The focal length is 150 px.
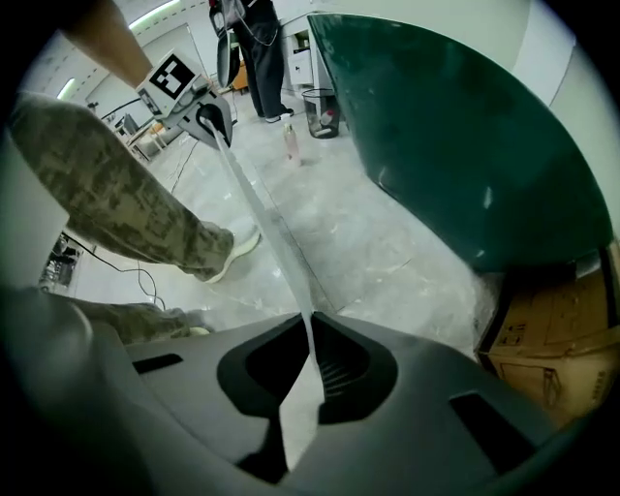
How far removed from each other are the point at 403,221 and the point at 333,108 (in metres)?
0.76

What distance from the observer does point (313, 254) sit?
0.51 metres

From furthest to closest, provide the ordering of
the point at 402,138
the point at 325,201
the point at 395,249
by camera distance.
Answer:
1. the point at 325,201
2. the point at 395,249
3. the point at 402,138

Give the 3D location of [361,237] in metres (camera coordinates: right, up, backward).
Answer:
(0.181, 0.020, -0.524)

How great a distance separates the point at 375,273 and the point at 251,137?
123.2 cm

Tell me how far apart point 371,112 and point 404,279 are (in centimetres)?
56.8

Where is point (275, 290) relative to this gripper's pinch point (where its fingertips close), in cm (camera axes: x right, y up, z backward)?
(-11.7, -10.5, -36.7)

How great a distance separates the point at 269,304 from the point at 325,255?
0.25 metres

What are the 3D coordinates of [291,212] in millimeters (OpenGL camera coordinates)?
(-88, 127, -596)

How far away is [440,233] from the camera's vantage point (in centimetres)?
47.0

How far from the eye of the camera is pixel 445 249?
1.541 ft

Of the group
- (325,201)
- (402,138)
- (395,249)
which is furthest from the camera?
(325,201)

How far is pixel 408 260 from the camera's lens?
47.2cm

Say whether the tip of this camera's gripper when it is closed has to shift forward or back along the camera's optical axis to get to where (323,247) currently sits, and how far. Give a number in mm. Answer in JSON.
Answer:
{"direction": "forward", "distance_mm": 415}

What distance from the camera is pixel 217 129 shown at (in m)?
0.22

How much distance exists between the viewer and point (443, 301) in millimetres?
398

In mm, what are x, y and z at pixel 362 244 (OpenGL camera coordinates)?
(181, -5, -512)

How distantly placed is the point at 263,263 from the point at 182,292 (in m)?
0.40

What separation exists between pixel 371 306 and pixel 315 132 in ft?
3.31

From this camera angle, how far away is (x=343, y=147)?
0.76 meters

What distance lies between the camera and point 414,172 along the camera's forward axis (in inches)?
15.98

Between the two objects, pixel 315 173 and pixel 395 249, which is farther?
pixel 315 173

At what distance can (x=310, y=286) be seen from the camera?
470 mm

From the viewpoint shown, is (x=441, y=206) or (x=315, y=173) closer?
(x=441, y=206)

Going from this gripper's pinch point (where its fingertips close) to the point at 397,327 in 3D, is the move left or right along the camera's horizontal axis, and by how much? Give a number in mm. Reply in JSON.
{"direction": "right", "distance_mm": 276}

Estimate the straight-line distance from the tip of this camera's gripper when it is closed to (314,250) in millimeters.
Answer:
414

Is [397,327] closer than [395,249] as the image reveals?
Yes
